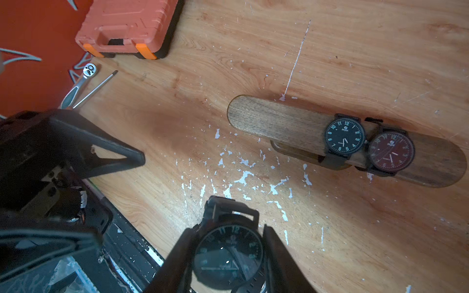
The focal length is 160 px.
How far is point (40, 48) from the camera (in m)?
0.416
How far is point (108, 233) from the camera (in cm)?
33.4
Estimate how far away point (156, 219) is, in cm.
31.3
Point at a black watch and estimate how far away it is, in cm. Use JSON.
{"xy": [228, 254], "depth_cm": 8.0}
